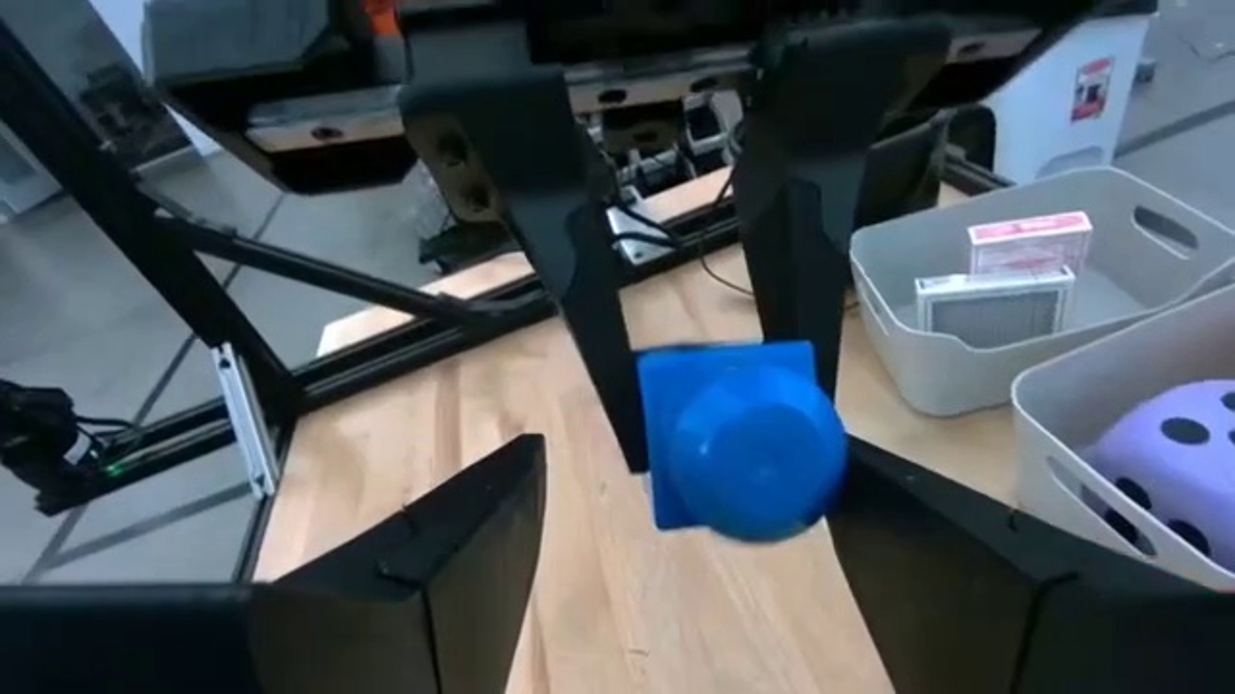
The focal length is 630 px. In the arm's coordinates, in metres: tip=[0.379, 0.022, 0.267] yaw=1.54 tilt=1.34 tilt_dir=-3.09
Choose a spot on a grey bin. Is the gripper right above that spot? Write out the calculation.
Grey bin: at (950, 374)
Spot straight below the gripper: (680, 458)
Error right in the image: about 0.133 m
Error up in the image: about 0.232 m
Image right, in the arm's axes = (cos(yaw), sin(yaw)) = (cos(1.54), sin(1.54)) = (0.031, 1.000)
Image up, in the arm's axes = (-sin(yaw), cos(yaw)) = (-1.000, 0.031)
Move = error right * image right + error up * image up = 0.133 * (0.031, 1.000) + 0.232 * (-1.000, 0.031) = (-0.228, 0.140) m
Target = tip + move = (0.379, 0.022) + (-0.228, 0.140) = (0.151, 0.162) m
Distance to move = sqrt((-0.228)^2 + 0.140^2) = 0.268 m
Lined up (within 0.02 m)? 0.268 >= 0.02, so no
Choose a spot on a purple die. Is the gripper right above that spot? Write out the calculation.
Purple die: at (1168, 453)
Spot straight below the gripper: (680, 458)
Error right in the image: about 0.177 m
Error up in the image: about 0.117 m
Image right, in the arm's axes = (cos(yaw), sin(yaw)) = (cos(1.54), sin(1.54)) = (0.031, 1.000)
Image up, in the arm's axes = (-sin(yaw), cos(yaw)) = (-1.000, 0.031)
Move = error right * image right + error up * image up = 0.177 * (0.031, 1.000) + 0.117 * (-1.000, 0.031) = (-0.112, 0.181) m
Target = tip + move = (0.379, 0.022) + (-0.112, 0.181) = (0.267, 0.203) m
Distance to move = sqrt((-0.112)^2 + 0.181^2) = 0.213 m
Lined up (within 0.02 m)? 0.213 >= 0.02, so no
